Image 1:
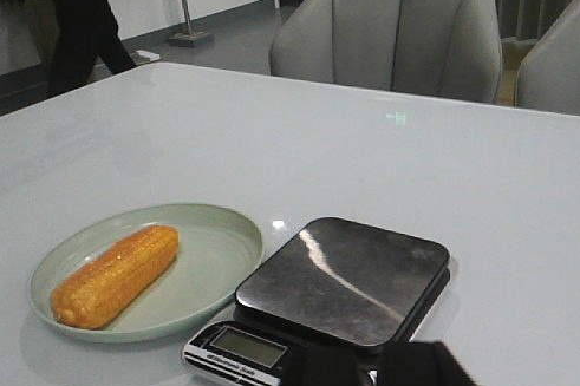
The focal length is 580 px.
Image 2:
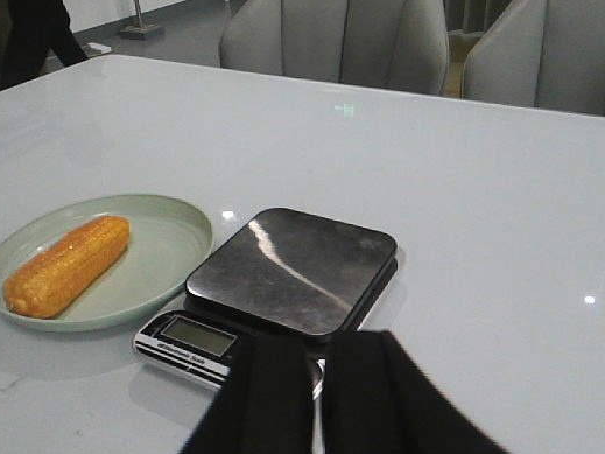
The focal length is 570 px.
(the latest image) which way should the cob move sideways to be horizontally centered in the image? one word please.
right

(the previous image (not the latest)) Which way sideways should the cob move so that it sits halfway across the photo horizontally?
right

